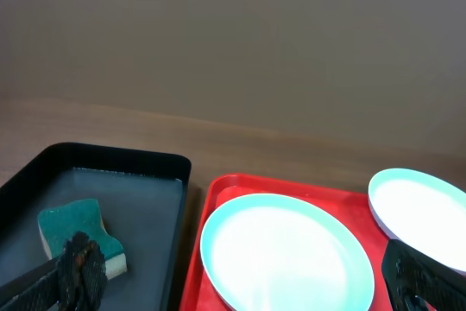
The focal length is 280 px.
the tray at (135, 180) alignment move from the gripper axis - left by 150 millimeters / down by 127 millimeters
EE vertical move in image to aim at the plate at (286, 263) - down
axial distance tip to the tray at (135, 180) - 261 millimeters
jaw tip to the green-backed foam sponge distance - 246 millimeters
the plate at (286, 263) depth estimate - 306 millimeters
